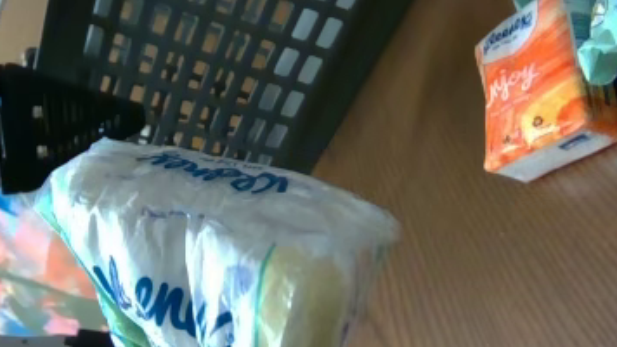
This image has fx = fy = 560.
**Question:** Along the viewing direction, how far away is the soft tissue pack near (222, 262), in centimeters? Leave out the unit.
**Answer:** 6.9

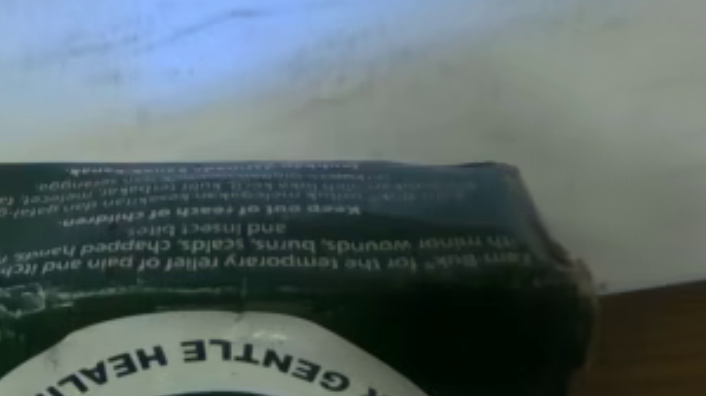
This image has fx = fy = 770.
**Question:** Along the viewing direction, how far away is the dark green Zam-Buk box near (225, 385), in centimeters? Leave out the unit.
**Answer:** 6.3

